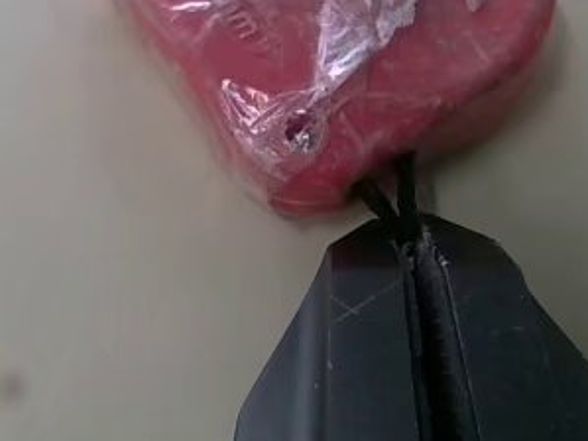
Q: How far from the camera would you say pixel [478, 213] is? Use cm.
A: 9.9 centimetres
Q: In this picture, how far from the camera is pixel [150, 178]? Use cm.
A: 10.2 centimetres
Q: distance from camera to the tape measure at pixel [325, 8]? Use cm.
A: 9.8 centimetres
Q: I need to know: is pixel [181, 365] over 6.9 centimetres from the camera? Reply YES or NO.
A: YES
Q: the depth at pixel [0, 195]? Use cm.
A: 10.1 centimetres
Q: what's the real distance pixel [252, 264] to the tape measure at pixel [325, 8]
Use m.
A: 0.034 metres
